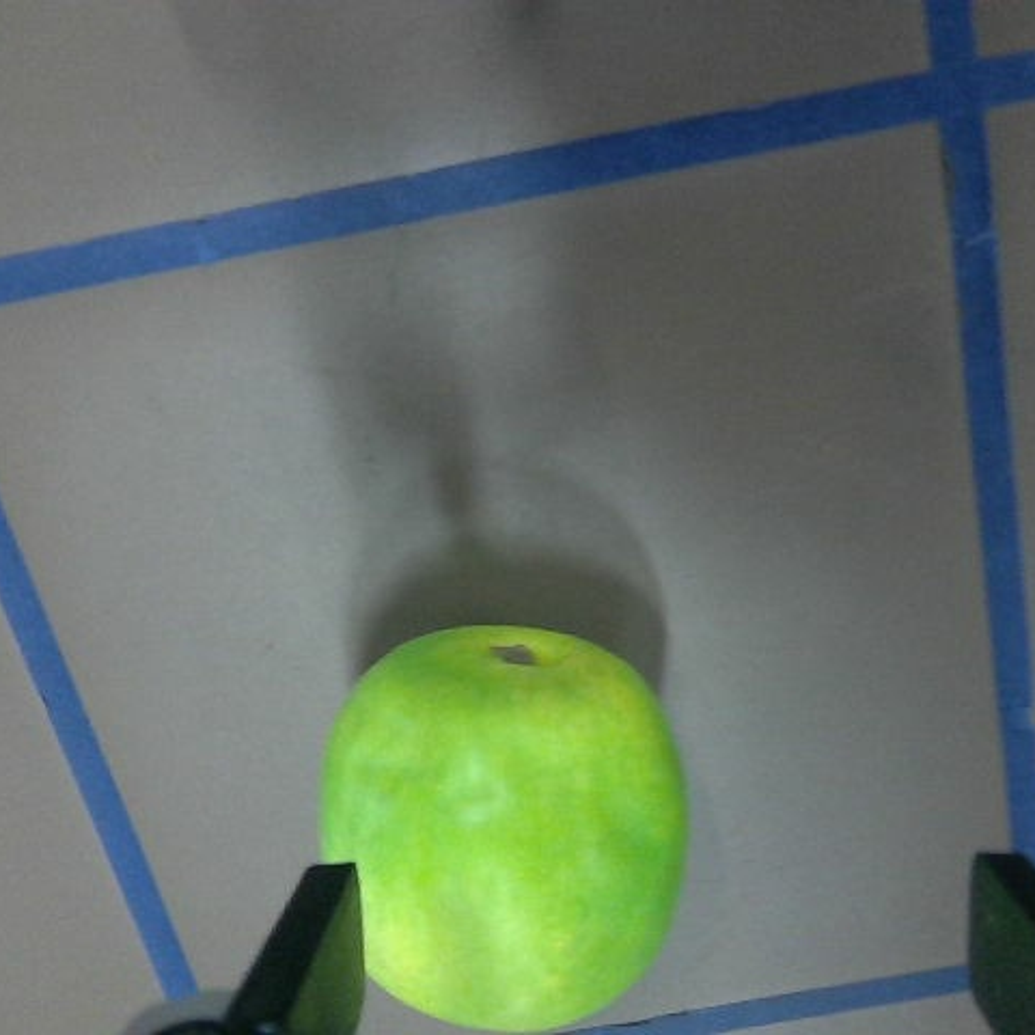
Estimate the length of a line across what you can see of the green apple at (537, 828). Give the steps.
True span ~ 7.9 cm
Opposite edges: (322, 828), (686, 828)
Apparent span = 686 - 322 = 364 px
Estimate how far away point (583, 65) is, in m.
0.21
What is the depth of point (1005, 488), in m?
0.24
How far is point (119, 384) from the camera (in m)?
0.23
